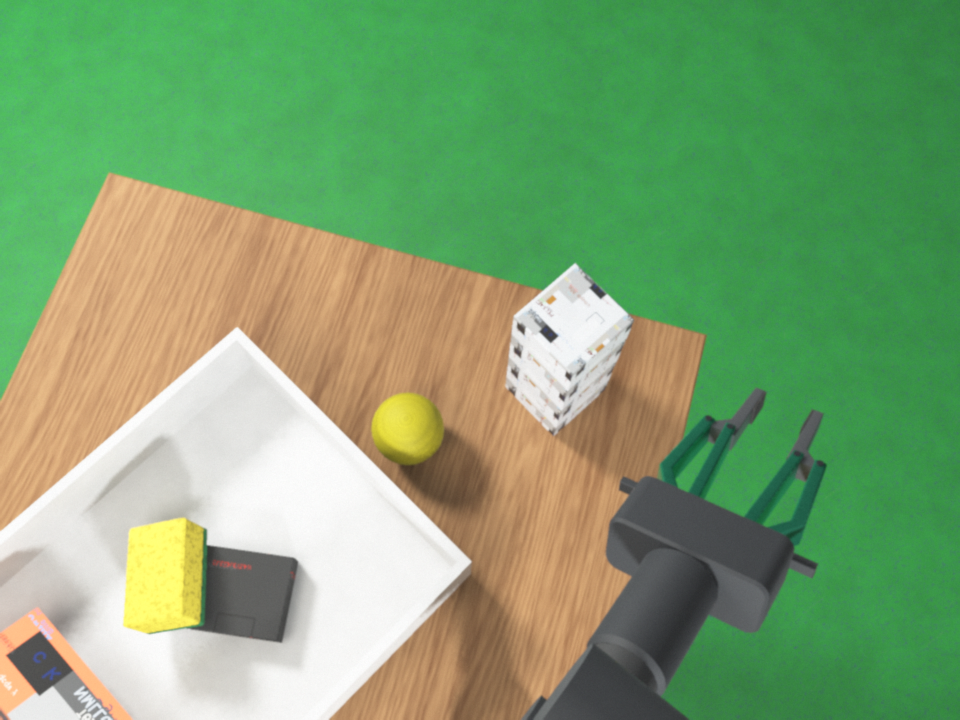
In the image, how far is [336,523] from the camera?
919 millimetres

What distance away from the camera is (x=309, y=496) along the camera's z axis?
0.927m

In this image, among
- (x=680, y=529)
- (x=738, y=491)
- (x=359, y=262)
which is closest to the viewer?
(x=680, y=529)

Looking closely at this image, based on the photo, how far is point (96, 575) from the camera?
900mm

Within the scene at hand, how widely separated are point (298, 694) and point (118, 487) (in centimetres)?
25.5

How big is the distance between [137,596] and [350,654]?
7.44 inches

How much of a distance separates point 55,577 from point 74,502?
0.074 m

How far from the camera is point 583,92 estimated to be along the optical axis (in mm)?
1847

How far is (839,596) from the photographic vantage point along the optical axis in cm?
154.5

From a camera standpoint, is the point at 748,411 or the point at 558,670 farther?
the point at 558,670

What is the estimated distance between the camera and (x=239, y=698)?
0.867 m

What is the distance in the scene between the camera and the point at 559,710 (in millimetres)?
346

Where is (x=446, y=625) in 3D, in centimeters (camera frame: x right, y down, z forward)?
(-3.0, 23.8, 89.3)

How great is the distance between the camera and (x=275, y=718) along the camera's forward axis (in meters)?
0.862

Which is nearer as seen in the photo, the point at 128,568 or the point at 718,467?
the point at 718,467

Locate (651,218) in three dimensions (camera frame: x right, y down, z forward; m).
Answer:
(0.303, -0.250, 1.761)

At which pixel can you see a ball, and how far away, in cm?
(407,428), 88.5 cm

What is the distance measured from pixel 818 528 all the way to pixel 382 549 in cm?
92.1
